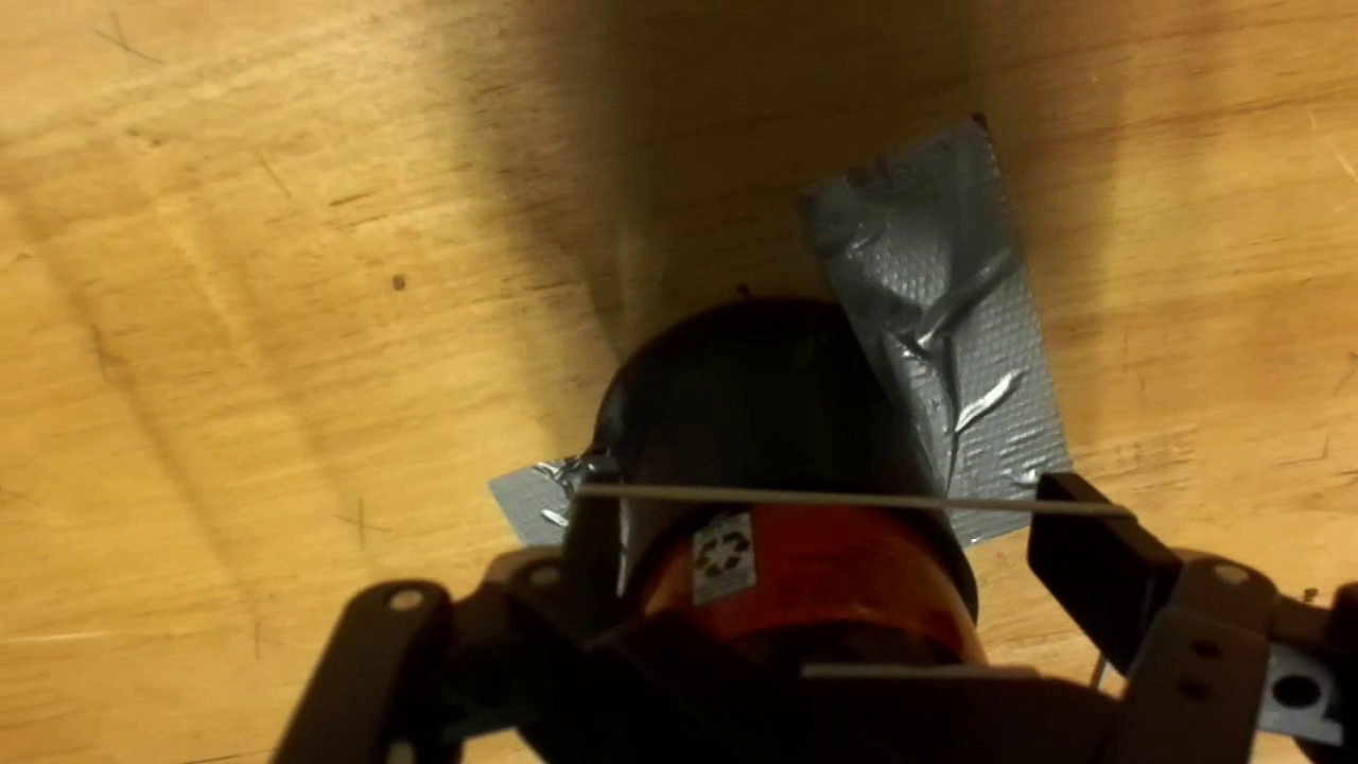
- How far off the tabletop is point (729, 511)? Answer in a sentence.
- Its height is 2.8 in.
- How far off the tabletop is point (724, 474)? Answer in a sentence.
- It's 2.4 in up.
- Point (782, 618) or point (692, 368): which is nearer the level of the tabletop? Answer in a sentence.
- It's point (692, 368).
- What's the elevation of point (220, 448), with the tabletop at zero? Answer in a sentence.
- It's 0.0 in up.
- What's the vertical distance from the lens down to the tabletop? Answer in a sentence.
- It's 7.8 in up.
